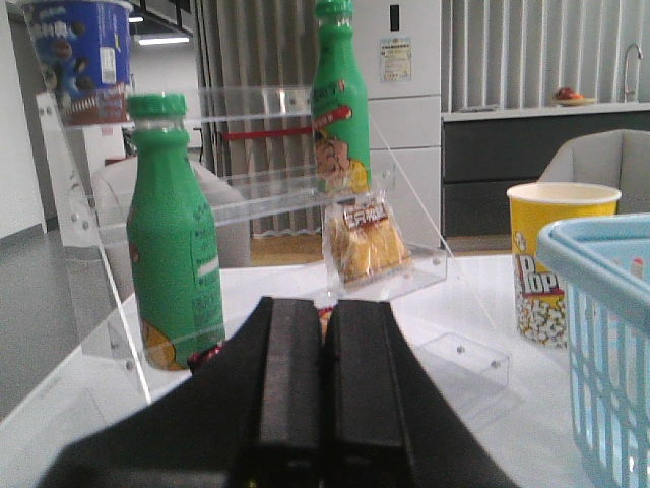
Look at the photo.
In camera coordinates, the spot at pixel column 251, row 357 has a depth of 0.09 meters.
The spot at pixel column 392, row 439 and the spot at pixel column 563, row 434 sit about 0.45 meters from each other.
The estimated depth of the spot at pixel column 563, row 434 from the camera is 0.44 meters.
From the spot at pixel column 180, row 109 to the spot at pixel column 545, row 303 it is 0.46 meters.
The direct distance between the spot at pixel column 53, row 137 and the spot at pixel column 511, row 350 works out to 0.54 meters.
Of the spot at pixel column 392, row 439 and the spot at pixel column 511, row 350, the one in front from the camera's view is the spot at pixel column 392, row 439.
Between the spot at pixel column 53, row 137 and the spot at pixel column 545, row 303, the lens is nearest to the spot at pixel column 53, row 137.
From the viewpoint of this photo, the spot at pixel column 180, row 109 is 0.37 meters away.
